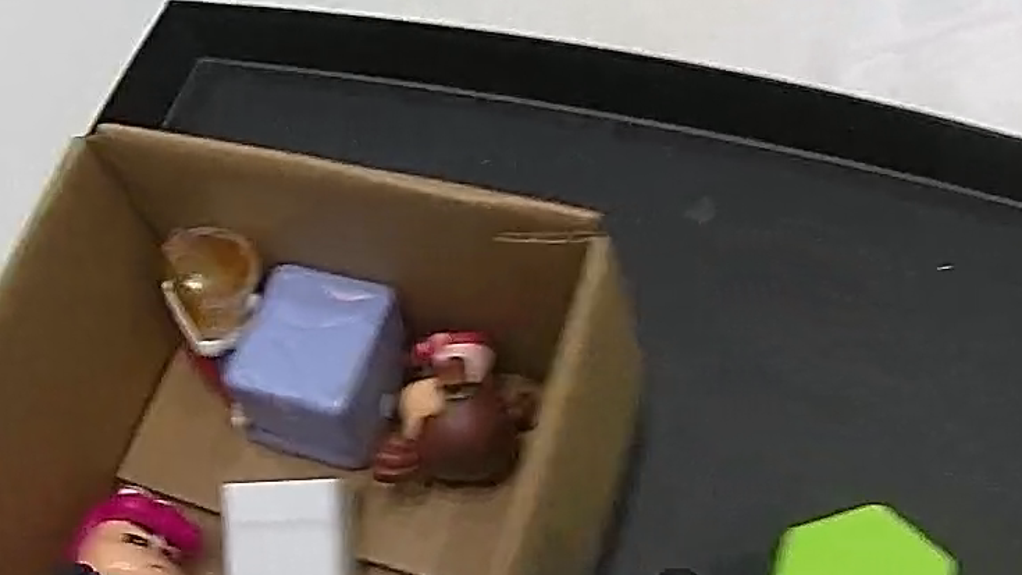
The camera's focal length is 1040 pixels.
> gripper aperture needed for the lilac cube toy?
roughly 4.9 centimetres
> Length of the straight line joining the green hexagonal block @ (864, 567) and the lilac cube toy @ (314, 372)?
roughly 16.0 centimetres
> The green hexagonal block or the black tray, farther from camera?
the black tray
